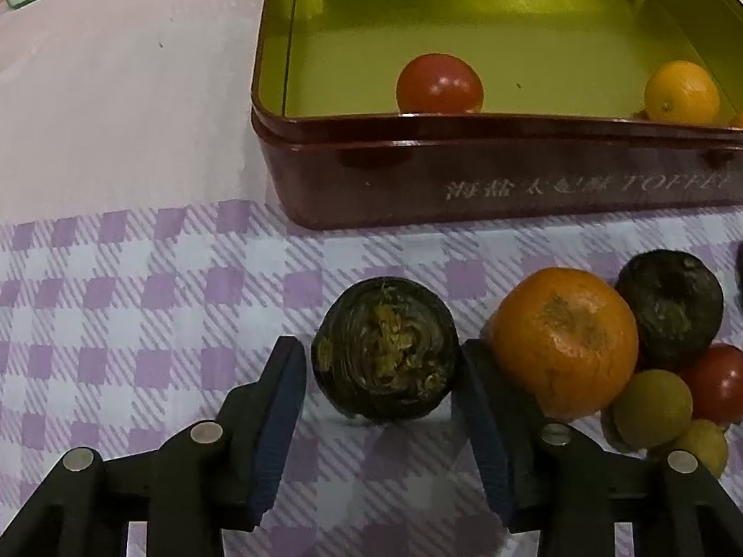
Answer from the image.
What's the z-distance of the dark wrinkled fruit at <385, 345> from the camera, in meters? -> Roughly 0.104 meters
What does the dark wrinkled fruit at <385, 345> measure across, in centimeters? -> Roughly 3.7 centimeters
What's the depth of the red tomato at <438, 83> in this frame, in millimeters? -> Roughly 142 millimeters
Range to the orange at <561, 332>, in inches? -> Roughly 3.9 inches
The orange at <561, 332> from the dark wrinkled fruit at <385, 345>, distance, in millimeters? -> Roughly 43 millimeters
